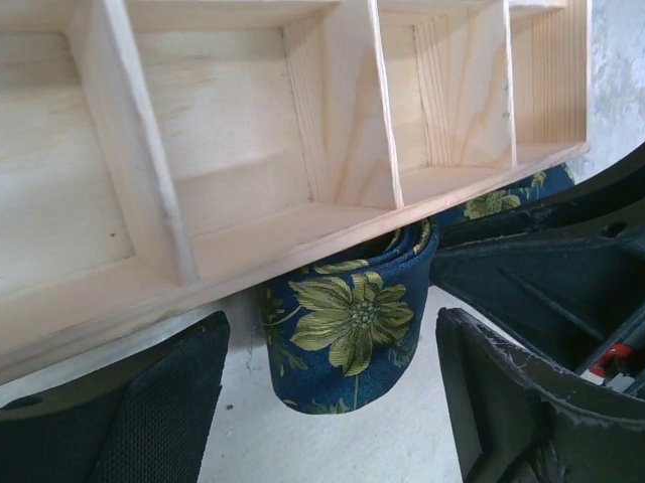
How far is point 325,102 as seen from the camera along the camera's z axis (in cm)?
16.7

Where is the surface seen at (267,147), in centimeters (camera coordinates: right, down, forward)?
(-2.2, -3.8, 18.0)

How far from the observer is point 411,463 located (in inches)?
10.37

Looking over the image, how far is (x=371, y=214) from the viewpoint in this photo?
0.152m

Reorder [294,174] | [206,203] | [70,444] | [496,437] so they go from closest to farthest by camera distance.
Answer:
[70,444], [496,437], [206,203], [294,174]

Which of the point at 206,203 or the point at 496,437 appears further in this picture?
the point at 206,203

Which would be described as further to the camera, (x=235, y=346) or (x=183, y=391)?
(x=235, y=346)

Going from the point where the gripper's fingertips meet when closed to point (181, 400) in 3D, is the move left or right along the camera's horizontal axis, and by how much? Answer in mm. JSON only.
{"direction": "left", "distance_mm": 41}

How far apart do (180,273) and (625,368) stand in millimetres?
168

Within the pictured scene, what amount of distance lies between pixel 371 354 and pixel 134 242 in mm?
88

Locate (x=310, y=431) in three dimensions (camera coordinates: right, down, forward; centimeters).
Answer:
(-0.5, 9.4, 21.4)

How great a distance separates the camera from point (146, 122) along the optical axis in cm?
10.5

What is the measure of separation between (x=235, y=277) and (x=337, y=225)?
41mm

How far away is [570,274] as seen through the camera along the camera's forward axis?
0.164 metres

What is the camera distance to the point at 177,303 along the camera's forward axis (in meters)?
0.114

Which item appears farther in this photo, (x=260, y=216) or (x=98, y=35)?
(x=260, y=216)

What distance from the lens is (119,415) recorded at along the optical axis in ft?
0.275

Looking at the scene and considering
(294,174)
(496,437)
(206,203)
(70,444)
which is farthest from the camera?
(294,174)

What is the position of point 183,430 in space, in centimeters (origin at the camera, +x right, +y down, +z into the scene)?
(-3.5, 4.8, 11.2)

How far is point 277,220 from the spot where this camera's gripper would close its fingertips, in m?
0.048

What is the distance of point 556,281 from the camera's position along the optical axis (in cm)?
16.8

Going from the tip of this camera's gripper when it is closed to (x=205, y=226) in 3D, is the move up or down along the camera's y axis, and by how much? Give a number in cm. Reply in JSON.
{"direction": "up", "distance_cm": 3.2}

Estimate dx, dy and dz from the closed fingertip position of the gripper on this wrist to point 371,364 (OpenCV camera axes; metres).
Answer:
(0.010, 0.015, -0.005)

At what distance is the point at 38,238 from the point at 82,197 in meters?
0.018

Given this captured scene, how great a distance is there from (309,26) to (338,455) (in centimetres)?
20.4

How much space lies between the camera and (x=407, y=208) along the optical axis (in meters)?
0.155

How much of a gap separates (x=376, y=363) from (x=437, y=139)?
0.426 feet
